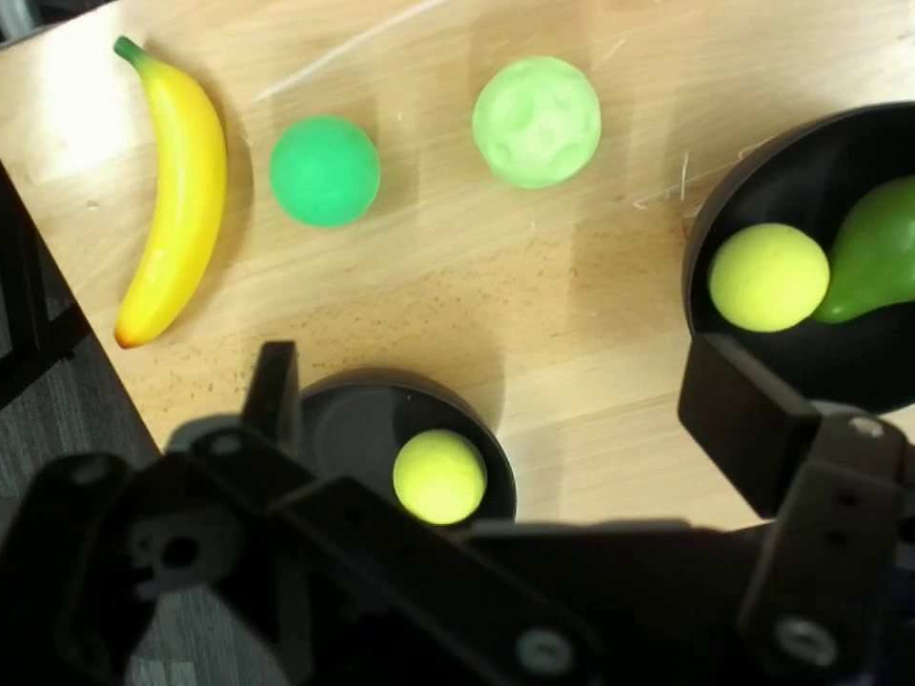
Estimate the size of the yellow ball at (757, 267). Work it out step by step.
True size ≈ 5.6 cm
Endpoints: (728, 238), (808, 318)
Apparent size = √((808 − 728)² + (318 − 238)²) = 113 px
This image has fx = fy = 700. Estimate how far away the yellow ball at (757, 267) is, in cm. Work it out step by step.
Depth = focal length × true size ÷ apparent size = 700 × 5.6 ÷ 113 = 34.7 cm
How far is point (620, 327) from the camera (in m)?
0.426
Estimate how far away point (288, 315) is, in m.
0.447
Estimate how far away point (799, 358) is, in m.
0.403
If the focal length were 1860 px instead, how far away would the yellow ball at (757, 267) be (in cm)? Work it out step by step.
Depth = focal length × true size ÷ apparent size = 1860 × 5.6 ÷ 113 = 92.2 cm
